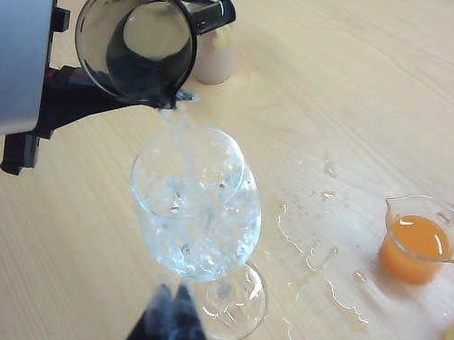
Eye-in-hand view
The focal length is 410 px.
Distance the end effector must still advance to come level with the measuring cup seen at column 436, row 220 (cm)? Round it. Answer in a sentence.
In the gripper's forward direction, the gap from the tips to the measuring cup seen at column 436, row 220 measures 20 cm.
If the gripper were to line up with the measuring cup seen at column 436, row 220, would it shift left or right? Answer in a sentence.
Measured against the claw, the measuring cup seen at column 436, row 220 lies right.
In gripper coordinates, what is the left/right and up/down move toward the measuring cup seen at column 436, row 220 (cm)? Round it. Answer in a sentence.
The gripper should go 19 cm to the right and 17 cm down.
